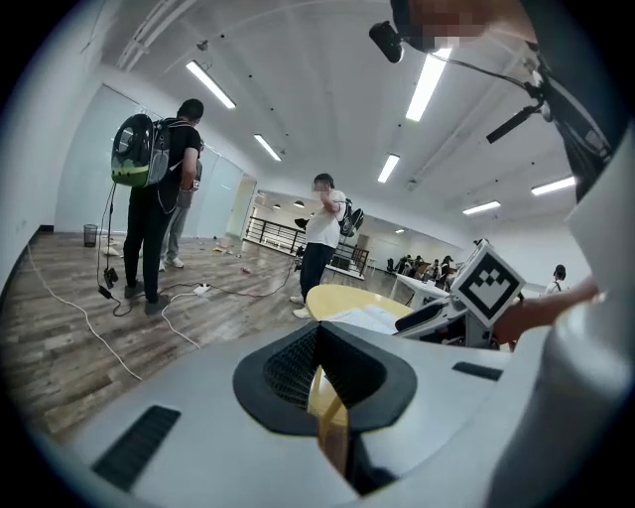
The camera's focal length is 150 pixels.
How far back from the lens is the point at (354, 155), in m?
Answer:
In camera coordinates, the point at (354, 155) has a depth of 4.024 m.
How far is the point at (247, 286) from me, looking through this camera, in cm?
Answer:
Relative to the camera, the point at (247, 286) sits at a depth of 195.4 cm.
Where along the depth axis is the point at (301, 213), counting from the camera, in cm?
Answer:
The point at (301, 213) appears at a camera distance of 573.6 cm.
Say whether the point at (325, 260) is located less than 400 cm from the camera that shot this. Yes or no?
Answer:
Yes
